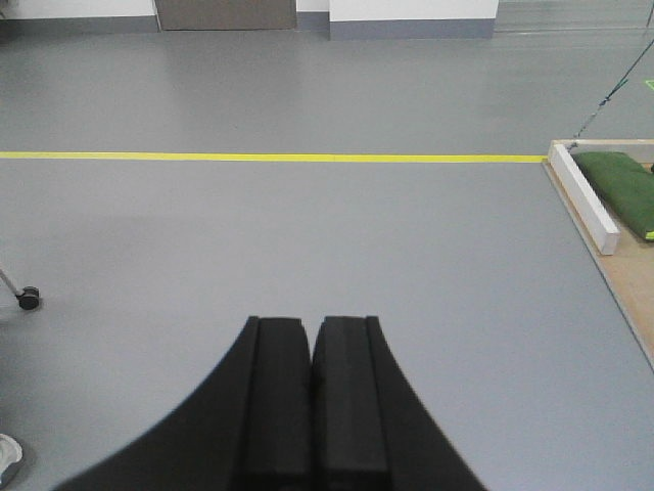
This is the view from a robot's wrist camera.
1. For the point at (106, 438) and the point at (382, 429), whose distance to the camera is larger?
The point at (106, 438).
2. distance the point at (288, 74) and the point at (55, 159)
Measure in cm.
124 centimeters.
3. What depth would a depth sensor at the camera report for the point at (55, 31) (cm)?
364 centimeters.
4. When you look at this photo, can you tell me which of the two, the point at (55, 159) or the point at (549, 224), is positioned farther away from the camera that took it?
The point at (55, 159).
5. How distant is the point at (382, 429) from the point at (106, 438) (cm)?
114 centimeters.
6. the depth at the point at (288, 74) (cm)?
271 centimeters.
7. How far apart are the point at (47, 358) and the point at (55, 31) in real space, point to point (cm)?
317 centimeters.
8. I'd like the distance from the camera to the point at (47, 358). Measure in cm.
123 centimeters.
